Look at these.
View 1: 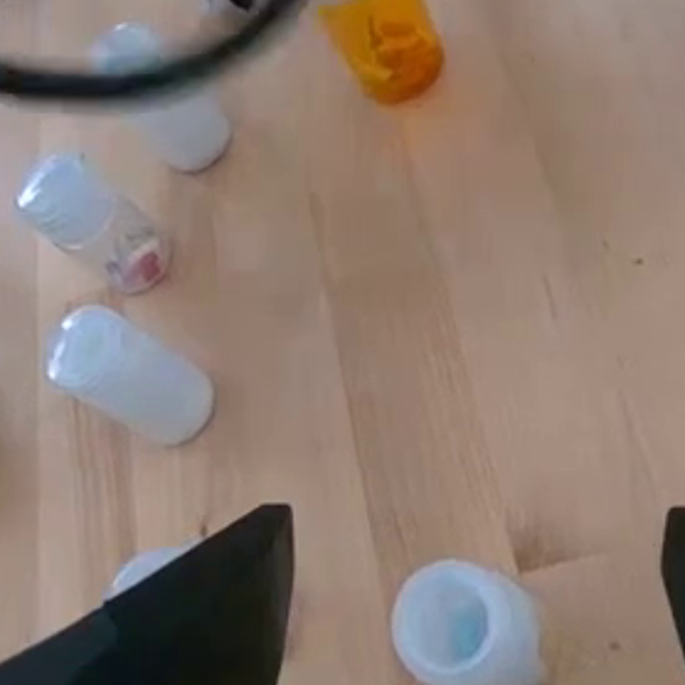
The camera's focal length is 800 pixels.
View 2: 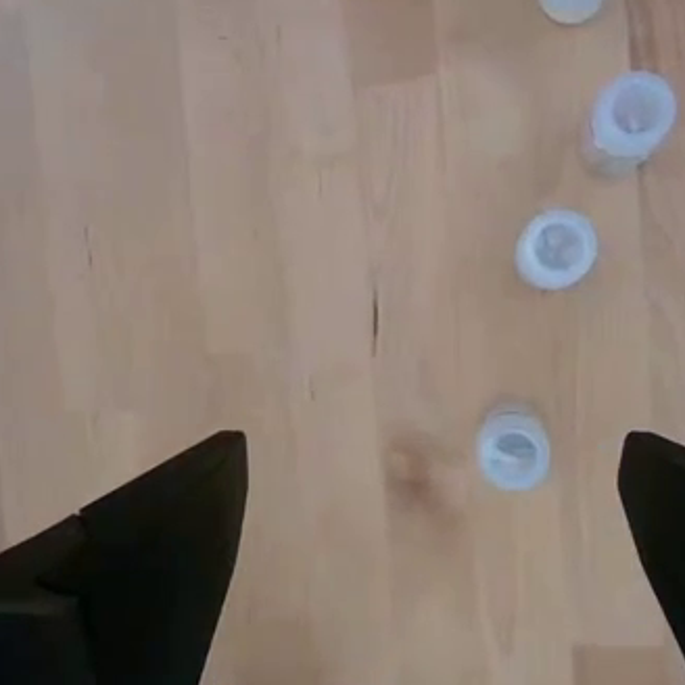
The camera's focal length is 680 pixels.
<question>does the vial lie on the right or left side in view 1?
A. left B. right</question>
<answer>A. left</answer>
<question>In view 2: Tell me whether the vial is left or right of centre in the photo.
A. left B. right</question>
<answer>B. right</answer>
